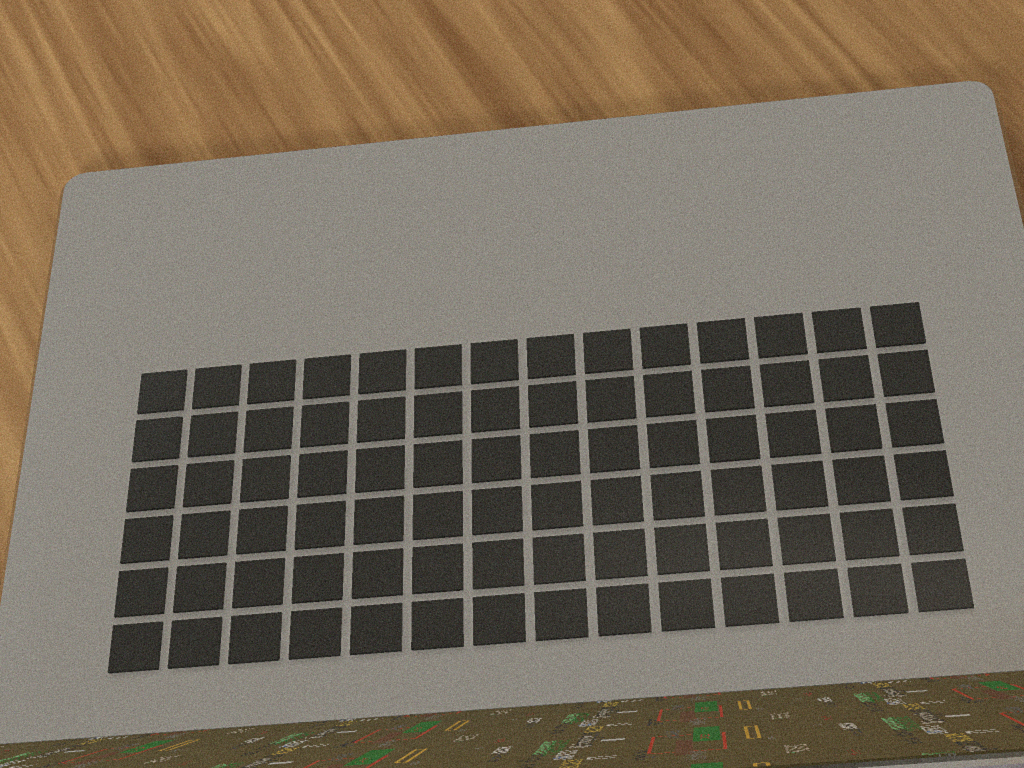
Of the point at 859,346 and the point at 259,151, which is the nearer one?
the point at 859,346

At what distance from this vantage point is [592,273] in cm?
61.2

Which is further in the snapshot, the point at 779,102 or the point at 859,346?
the point at 779,102

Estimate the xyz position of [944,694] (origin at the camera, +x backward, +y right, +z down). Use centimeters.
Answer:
(-44.6, 10.8, 7.7)

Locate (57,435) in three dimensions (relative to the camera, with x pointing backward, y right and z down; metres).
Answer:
(-0.604, -0.154, 0.017)

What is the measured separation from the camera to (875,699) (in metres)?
0.45

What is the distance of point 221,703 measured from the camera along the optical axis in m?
0.54

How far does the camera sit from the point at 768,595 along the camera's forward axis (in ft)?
1.76

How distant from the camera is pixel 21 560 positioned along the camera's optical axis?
0.58 meters

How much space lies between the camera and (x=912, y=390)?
0.57 meters

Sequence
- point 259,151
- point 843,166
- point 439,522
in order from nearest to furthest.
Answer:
point 439,522 < point 843,166 < point 259,151

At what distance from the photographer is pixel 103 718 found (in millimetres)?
544

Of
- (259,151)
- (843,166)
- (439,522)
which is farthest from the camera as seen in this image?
(259,151)

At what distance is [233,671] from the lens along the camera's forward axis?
1.795 feet

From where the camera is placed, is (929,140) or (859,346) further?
(929,140)

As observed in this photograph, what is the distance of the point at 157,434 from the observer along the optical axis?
1.962 feet

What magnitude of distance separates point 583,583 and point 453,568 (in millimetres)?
41

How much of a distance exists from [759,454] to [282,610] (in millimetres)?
157

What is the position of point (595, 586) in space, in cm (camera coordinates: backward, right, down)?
(-54.7, 2.6, 6.2)

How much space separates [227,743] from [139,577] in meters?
0.11

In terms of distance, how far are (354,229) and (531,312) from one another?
0.250 feet

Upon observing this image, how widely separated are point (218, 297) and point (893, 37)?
0.882 feet

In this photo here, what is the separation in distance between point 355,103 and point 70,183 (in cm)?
11.2
